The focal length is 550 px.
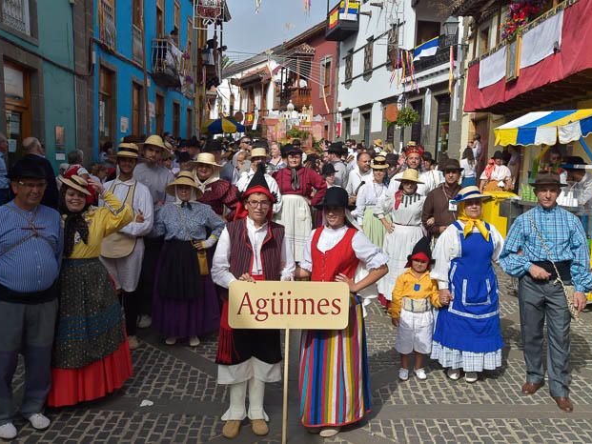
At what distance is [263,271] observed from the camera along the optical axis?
3929 millimetres

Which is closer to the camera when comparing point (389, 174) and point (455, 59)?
point (389, 174)

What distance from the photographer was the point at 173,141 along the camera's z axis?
17.1 m

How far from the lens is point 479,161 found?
1702 cm

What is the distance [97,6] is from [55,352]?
1158 cm

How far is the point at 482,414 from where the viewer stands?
14.3 ft

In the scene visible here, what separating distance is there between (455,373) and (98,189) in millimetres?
3539

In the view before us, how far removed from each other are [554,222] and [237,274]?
8.81ft

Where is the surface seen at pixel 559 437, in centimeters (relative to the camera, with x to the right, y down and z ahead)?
(194, 160, 400)

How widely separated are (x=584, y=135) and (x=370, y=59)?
21.3 metres

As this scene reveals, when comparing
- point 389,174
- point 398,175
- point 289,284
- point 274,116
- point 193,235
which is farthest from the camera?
point 274,116

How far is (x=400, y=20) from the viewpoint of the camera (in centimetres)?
2314

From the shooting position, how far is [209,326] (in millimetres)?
5920

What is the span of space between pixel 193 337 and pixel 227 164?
133 inches

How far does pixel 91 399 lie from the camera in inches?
168

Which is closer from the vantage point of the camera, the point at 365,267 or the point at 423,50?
the point at 365,267

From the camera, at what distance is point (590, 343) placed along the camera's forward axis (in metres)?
6.11

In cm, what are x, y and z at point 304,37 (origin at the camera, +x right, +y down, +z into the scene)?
(61, -1311, 3893)

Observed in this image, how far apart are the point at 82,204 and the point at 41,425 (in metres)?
1.63

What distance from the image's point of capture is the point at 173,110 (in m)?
23.8

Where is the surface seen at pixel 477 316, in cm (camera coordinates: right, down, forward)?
(162, 85, 485)

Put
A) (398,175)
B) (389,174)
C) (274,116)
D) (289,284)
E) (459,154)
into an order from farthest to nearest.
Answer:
(274,116) > (459,154) > (389,174) > (398,175) > (289,284)

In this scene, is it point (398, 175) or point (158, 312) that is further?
point (398, 175)
